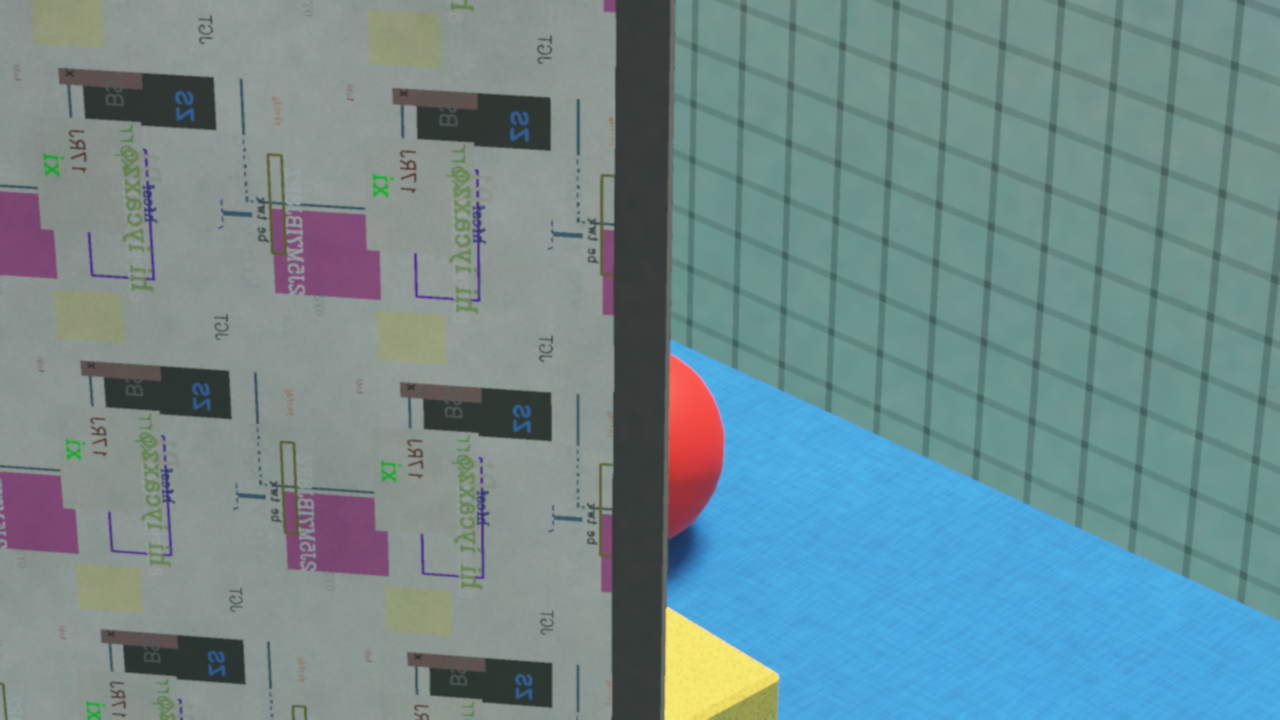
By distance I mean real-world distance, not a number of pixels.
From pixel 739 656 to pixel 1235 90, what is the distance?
0.508 metres

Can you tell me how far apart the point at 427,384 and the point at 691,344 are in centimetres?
120.1

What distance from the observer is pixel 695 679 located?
1.143 metres

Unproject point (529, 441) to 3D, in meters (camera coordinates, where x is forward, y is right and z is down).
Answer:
(0.663, -0.019, 0.014)

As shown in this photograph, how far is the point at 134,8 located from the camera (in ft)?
2.066

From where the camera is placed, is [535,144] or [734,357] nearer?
[535,144]

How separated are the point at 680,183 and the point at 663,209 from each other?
1185 millimetres

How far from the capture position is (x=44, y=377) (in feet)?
2.192

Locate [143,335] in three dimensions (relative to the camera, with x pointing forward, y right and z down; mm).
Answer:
(661, -86, -4)

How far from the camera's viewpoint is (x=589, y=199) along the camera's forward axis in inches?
25.11

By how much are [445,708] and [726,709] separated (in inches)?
17.56

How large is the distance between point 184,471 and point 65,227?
5.1 centimetres

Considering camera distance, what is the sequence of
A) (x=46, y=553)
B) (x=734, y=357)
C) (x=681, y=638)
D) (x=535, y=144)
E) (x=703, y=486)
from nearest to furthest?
(x=535, y=144) < (x=46, y=553) < (x=681, y=638) < (x=703, y=486) < (x=734, y=357)

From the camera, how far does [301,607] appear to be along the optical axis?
0.686 metres

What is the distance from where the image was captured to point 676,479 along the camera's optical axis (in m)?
1.232

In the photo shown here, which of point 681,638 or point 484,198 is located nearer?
point 484,198

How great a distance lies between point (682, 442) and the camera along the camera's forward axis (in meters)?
1.232

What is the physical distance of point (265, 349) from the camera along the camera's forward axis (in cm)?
66.0

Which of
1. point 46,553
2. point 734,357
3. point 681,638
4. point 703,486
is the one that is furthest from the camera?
point 734,357

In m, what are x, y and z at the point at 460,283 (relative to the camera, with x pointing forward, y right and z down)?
(0.649, -0.031, -0.013)

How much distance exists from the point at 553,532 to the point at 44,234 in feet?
0.338

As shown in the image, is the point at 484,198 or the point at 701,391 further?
the point at 701,391

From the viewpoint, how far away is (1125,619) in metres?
1.234
